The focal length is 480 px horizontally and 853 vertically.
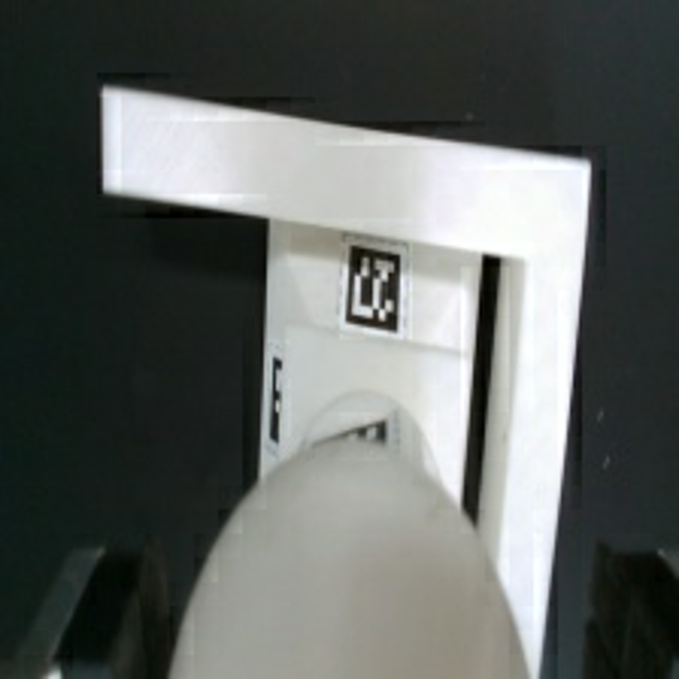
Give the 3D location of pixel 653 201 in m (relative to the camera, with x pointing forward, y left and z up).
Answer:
(0.192, -0.123, 0.030)

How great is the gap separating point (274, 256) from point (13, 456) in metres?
0.13

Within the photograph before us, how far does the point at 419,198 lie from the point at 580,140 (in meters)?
0.07

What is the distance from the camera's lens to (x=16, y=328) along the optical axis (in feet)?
0.68

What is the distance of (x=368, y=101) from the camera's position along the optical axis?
19.2cm

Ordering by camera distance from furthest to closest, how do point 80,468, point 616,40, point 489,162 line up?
point 80,468 > point 616,40 > point 489,162

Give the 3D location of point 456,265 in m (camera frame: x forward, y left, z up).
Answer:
(0.183, -0.043, 0.015)

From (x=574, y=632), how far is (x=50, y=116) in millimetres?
254

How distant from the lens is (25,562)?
21.7 centimetres

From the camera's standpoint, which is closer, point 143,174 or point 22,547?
point 143,174

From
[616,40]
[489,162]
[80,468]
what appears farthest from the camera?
[80,468]

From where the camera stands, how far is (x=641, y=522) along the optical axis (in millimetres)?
205

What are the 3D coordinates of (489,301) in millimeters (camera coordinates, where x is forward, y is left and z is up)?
(194, -59, 7)

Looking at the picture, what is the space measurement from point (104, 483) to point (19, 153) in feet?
0.28

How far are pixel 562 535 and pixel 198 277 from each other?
0.17 metres

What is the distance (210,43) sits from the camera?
192mm

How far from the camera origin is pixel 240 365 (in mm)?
205

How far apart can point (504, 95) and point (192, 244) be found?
0.13 m

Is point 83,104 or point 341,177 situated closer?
point 341,177

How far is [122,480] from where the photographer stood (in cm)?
21.2

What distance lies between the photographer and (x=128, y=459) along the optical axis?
0.691ft

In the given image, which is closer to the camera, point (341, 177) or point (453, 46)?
point (341, 177)

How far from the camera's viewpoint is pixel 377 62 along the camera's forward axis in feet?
0.62
